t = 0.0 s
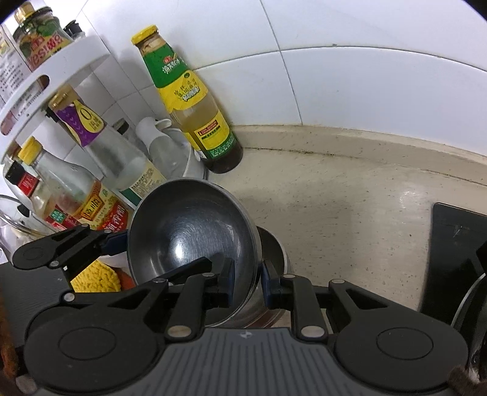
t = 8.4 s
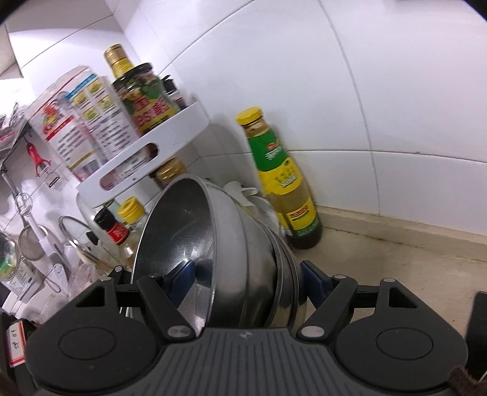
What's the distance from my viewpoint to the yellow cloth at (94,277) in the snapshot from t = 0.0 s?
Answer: 34.4 cm from the camera.
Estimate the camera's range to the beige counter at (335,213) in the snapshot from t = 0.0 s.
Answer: I'd estimate 26.9 cm.
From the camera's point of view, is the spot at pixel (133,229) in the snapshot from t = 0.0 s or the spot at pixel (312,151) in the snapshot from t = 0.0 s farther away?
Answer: Farther: the spot at pixel (312,151) in the snapshot from t = 0.0 s
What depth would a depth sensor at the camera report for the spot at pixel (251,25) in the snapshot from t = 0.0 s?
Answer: Its depth is about 20.6 cm.
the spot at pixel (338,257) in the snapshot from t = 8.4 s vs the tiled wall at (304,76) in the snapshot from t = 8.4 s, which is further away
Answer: the spot at pixel (338,257) in the snapshot from t = 8.4 s
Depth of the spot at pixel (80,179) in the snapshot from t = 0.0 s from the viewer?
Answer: 22.4 cm or so.
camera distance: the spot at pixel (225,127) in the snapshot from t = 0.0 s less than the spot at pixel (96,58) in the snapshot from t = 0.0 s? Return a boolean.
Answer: false
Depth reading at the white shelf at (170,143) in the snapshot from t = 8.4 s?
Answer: 25.3 cm, roughly.
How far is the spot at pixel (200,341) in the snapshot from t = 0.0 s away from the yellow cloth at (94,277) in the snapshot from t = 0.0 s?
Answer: Looks like 40.6 cm.
